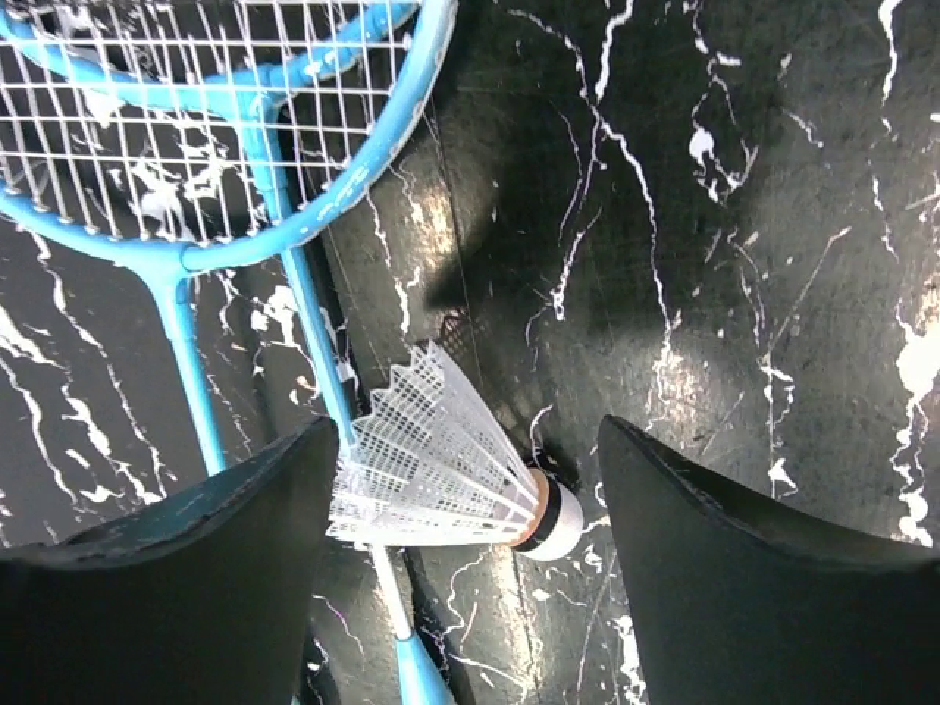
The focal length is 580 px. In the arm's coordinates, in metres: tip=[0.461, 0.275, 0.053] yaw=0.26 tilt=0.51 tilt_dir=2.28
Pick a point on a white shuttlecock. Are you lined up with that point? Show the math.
White shuttlecock: pixel (472, 483)
Going straight down, the gripper lands at: (500, 367)
Offset right in the picture ≈ -0.002 m
Offset up in the picture ≈ -0.021 m
Picture right, in the arm's axes = (cos(yaw), sin(yaw)) = (cos(0.26), sin(0.26)) = (0.966, 0.257)
Picture up, in the arm's axes = (-sin(yaw), cos(yaw)) = (-0.257, 0.966)
Move = offset right * picture right + offset up * picture up = -0.002 * (0.966, 0.257) + (-0.021) * (-0.257, 0.966) = (0.003, -0.021) m
Target = tip + move = (0.461, 0.275) + (0.003, -0.021) = (0.464, 0.254) m
Length of the move = sqrt(0.003^2 + (-0.021)^2) = 0.021 m
Lined up (within 0.02 m)? 0.021 >= 0.02, so no
